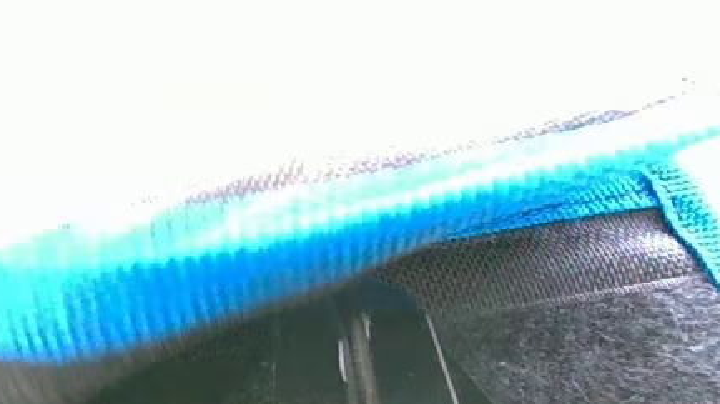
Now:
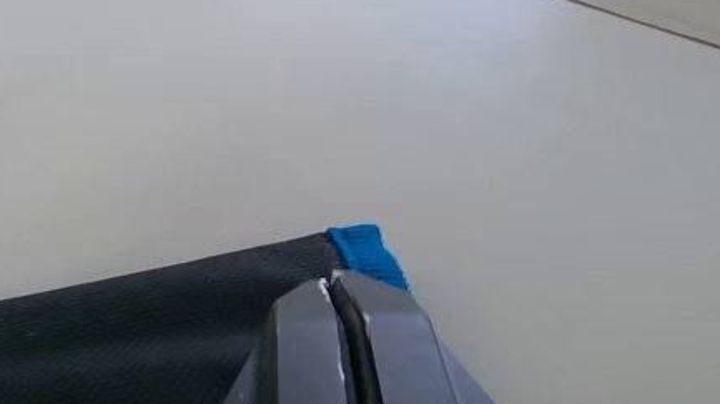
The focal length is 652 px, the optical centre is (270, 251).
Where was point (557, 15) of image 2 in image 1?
out of view
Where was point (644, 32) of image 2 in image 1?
out of view
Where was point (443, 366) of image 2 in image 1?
on the gripper
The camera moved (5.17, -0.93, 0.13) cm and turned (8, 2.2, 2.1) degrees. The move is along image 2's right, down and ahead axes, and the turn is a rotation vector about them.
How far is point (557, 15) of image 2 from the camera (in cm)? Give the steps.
In image 1: out of view, so can't triangulate
Estimated depth ≈ 16.9 cm
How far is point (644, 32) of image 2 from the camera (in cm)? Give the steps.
In image 1: out of view, so can't triangulate
Estimated depth ≈ 16.0 cm
